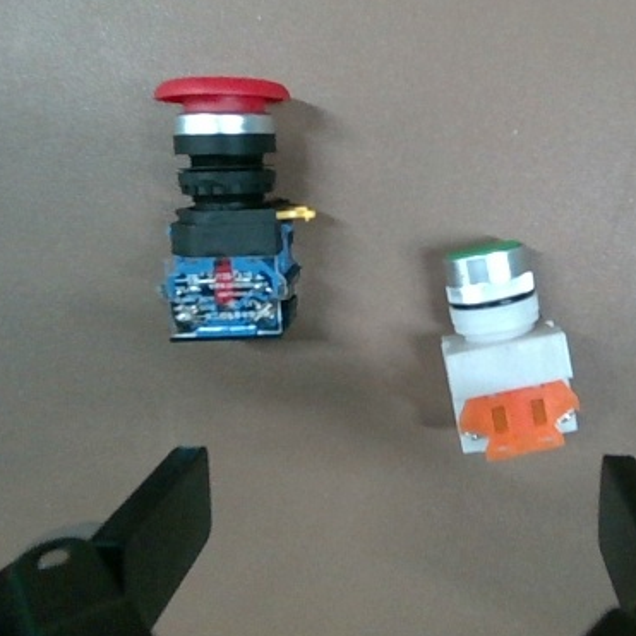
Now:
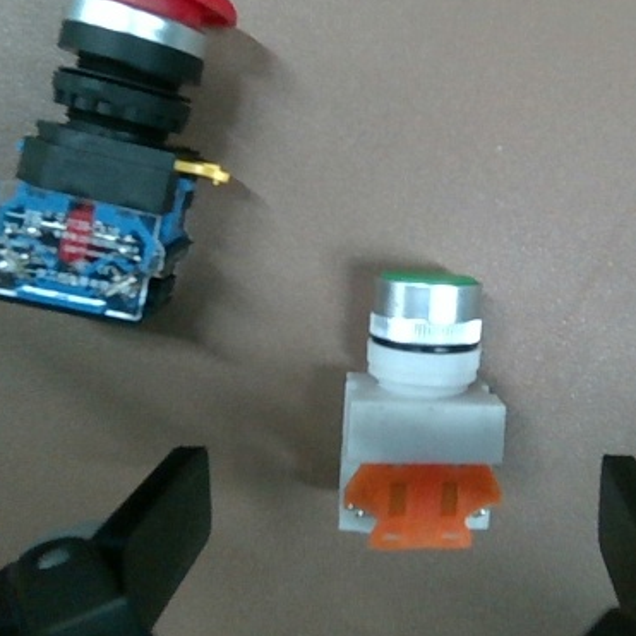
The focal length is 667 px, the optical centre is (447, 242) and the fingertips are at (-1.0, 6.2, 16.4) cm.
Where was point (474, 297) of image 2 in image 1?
[521, 256]
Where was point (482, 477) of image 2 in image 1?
[560, 390]
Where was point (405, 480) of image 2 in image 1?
[501, 404]
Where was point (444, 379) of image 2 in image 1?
[514, 323]
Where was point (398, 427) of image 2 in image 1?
[486, 367]
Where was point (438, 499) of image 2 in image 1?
[530, 413]
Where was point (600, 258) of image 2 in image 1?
[621, 197]
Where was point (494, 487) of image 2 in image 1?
[571, 396]
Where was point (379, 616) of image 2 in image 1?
[511, 509]
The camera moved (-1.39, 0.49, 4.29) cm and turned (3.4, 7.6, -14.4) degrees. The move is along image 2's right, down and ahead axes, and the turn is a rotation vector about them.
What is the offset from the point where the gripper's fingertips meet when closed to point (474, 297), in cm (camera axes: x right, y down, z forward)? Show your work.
Match in image 1: (521, 256)
Lens distortion: small
Corrected for the turn = (521, 256) rotated by (-3.4, -7.6, 14.4) degrees = (422, 302)
Parallax in x = 422 - 474 = -52 px
Pixels from centre = 422 - 447 = -25 px
Depth = (focal length * move right - pixels from centre * move ahead) / parallax = (667 * (-1.39) - (-25) * 4.29) / (-52) = (-927.13 - (-107.25)) / (-52) = -819.88 / (-52) = 15.8 cm
Right of the camera = (x - centre x) * depth / focal length = (474 - 447) * 15.8 / 667 = 0.6 cm
Down from the camera = (y - centre y) * depth / focal length = (297 - 242) * 15.8 / 667 = 1.3 cm
Offset = (right, down, depth) - fingertips = (0.6, 1.3, 15.8) - (-1.0, 6.2, 16.4) = (1.6, -4.9, -0.6) cm
Is that point where the fingertips would close? no
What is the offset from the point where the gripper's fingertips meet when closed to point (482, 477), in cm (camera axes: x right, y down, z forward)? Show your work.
Match in image 1: (560, 390)
Lens distortion: small
Corrected for the turn = (560, 390) rotated by (-3.4, -7.6, 14.4) degrees = (427, 443)
Parallax in x = 427 - 482 = -55 px
Pixels from centre = 427 - 447 = -20 px
Depth = (focal length * move right - pixels from centre * move ahead) / parallax = (667 * (-1.39) - (-20) * 4.29) / (-55) = (-927.13 - (-85.8)) / (-55) = -841.33 / (-55) = 15.3 cm
Right of the camera = (x - centre x) * depth / focal length = (482 - 447) * 15.3 / 667 = 0.8 cm
Down from the camera = (y - centre y) * depth / focal length = (477 - 242) * 15.3 / 667 = 5.4 cm
Offset = (right, down, depth) - fingertips = (0.8, 5.4, 15.3) - (-1.0, 6.2, 16.4) = (1.8, -0.8, -1.1) cm
Is that point where the fingertips would close? yes
